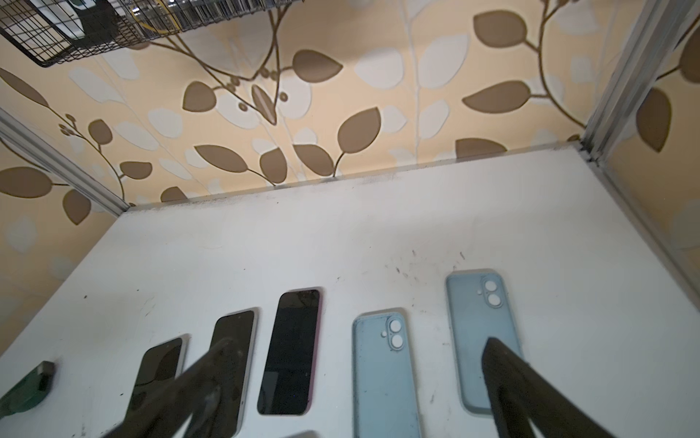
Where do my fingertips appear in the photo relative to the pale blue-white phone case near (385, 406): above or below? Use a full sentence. The fingertips appear above the pale blue-white phone case near (385, 406) in the photo.
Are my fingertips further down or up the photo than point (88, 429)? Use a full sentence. In the photo, the fingertips appear further up.
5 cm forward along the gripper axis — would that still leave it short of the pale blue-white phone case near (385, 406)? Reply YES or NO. YES
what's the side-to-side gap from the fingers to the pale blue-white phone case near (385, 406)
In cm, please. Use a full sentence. The lateral move that lines the hand up with the pale blue-white phone case near (385, 406) is 3 cm to the right.
